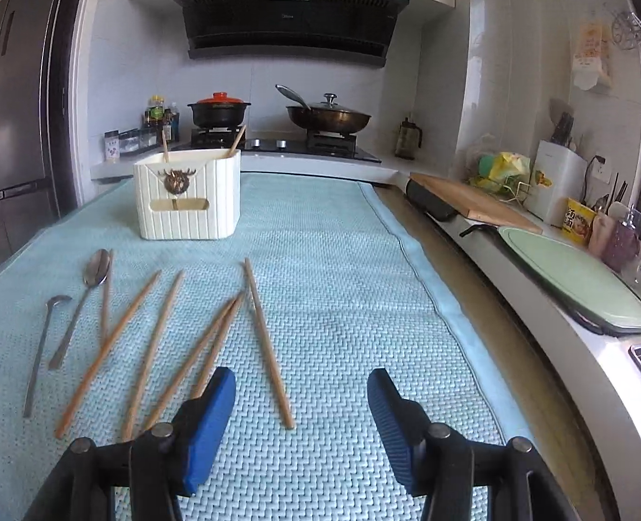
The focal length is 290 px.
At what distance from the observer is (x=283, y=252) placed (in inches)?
16.36

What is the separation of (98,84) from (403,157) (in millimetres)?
1293

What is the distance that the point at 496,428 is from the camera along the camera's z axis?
0.614 feet

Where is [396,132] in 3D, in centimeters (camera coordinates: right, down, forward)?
(38.2, -63.9, 133.0)

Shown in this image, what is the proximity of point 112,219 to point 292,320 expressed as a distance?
46.1 centimetres

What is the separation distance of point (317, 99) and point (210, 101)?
1.749ft

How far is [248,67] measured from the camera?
1.143 metres

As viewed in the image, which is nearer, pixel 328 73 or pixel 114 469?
pixel 114 469

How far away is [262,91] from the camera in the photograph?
1211 mm

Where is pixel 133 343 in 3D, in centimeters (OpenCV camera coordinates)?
(-17.3, 7.3, 22.3)

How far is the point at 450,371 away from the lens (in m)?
0.247

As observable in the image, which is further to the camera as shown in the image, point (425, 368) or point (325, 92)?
point (325, 92)

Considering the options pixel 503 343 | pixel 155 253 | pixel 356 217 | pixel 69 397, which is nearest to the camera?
pixel 69 397

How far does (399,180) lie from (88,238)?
2.623ft

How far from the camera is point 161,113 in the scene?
3.561 feet

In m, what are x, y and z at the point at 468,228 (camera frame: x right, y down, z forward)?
(0.244, -0.059, 0.439)

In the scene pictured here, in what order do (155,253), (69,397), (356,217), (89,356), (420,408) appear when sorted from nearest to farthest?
(420,408) → (69,397) → (89,356) → (155,253) → (356,217)

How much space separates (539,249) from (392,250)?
0.851ft

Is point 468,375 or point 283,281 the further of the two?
point 283,281

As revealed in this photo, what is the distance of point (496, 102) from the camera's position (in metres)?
0.806

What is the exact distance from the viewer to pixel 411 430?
73mm

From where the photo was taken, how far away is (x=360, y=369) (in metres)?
0.242

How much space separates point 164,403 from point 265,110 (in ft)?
4.484
